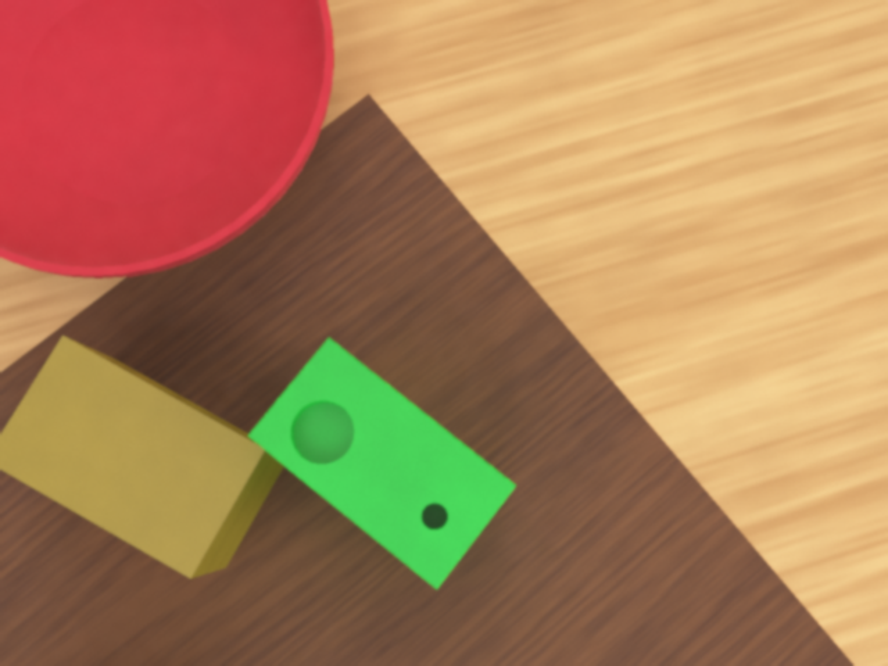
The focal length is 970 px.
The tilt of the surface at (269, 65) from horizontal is 25 deg.
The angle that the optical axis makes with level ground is 80 deg.
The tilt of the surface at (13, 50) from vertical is 66 deg.
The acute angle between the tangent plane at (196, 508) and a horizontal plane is 0 deg.
